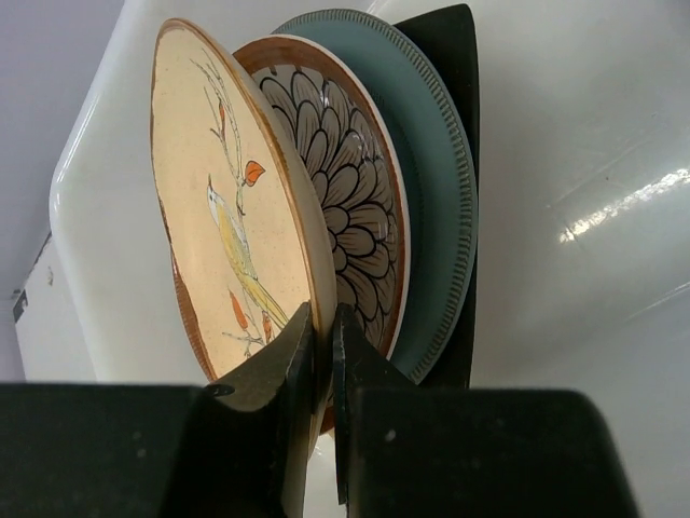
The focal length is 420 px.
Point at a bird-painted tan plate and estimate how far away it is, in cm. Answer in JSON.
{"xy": [243, 218], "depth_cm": 19.6}
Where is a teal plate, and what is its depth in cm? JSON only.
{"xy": [405, 86], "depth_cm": 16.9}
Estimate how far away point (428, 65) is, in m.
0.164
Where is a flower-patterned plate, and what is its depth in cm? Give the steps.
Pixel: (327, 112)
Opposite edges: (286, 36), (403, 310)
Apparent size = √((403 − 286)² + (310 − 36)²) = 298 px
Real size ≈ 11.5 cm
Depth = focal length × real size / apparent size = 420 × 11.5 / 298 = 16.2 cm
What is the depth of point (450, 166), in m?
0.161
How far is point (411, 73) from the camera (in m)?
0.167
